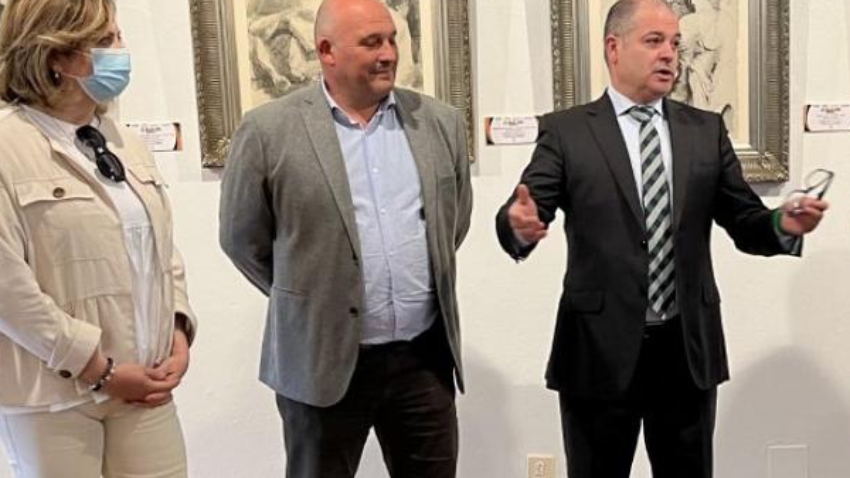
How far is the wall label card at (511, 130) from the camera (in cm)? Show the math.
Opposite edges: (484, 130), (537, 130)
True size ≈ 17.7 cm
Apparent size = 537 - 484 = 53 px
Focal length ≈ 990 px
Distance from the camera = focal length * true size / apparent size = 990 * 17.7 / 53 = 330.6 cm
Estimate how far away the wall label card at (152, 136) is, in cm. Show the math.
Opposite edges: (128, 128), (181, 126)
True size ≈ 17.3 cm
Apparent size = sqrt((181 - 128)^2 + (128 - 126)^2) = 53 px
Distance from the camera = focal length * true size / apparent size = 990 * 17.3 / 53 = 323.2 cm
